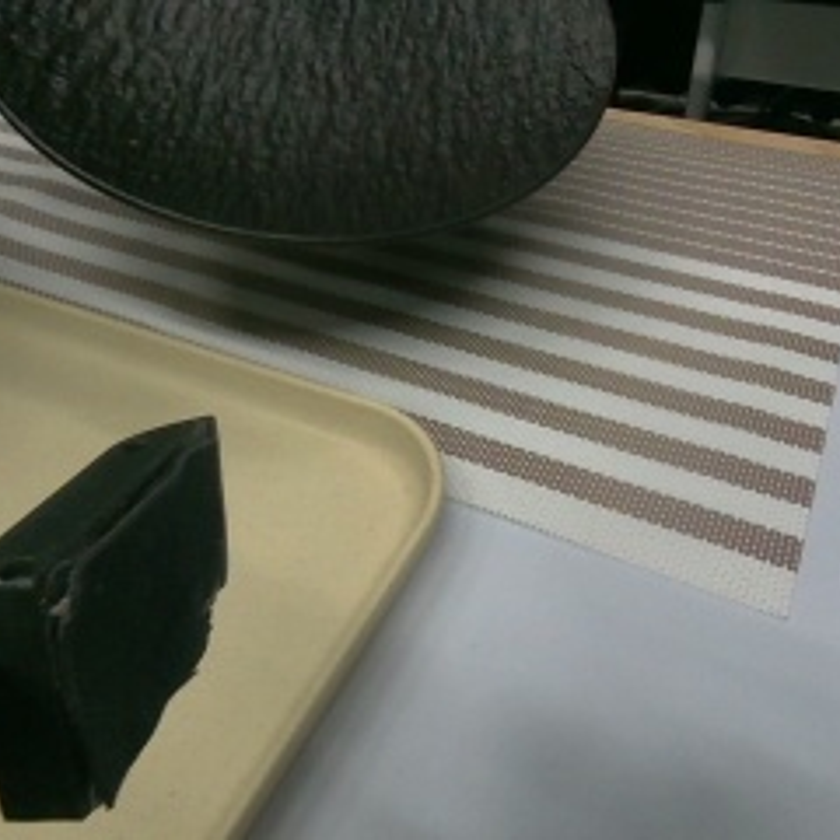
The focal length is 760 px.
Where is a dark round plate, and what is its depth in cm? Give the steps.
Position in the image: (330, 120)
Opposite edges: (12, 120), (596, 120)
Size in the image = 596 - 12 = 584 px
Actual size: about 18.6 cm
Distance = focal length * actual size / size in the image = 760 * 18.6 / 584 = 24.2 cm
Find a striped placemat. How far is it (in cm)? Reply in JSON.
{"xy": [600, 337], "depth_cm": 25.8}
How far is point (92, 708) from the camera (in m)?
0.064
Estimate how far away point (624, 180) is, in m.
0.347
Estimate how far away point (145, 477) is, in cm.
7.5
